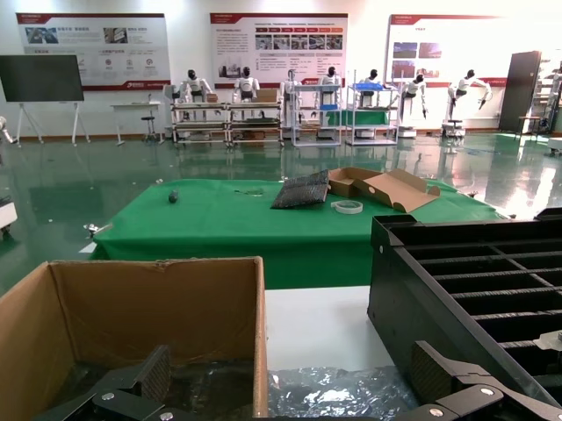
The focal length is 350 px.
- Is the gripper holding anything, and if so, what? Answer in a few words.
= Nothing that can be seen.
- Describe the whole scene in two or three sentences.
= Two black gripper arms reach into view above a white work surface with an open cardboard box on the left, clear plastic packaging in the middle and a black slotted container on the right. Beyond it is a table covered in green cloth, with some packaging and a roll of clear tape on it. At the back of the large room with a shiny green floor, several white and black humanoid robots stand near shelves, below posters on the wall.
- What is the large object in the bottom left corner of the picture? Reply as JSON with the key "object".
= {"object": "open cardboard box"}
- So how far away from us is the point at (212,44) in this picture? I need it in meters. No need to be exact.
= 7.0
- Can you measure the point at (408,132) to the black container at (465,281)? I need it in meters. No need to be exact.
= 7.6
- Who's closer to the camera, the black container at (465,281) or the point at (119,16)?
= black container at (465,281)
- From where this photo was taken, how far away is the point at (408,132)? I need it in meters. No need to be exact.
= 7.3
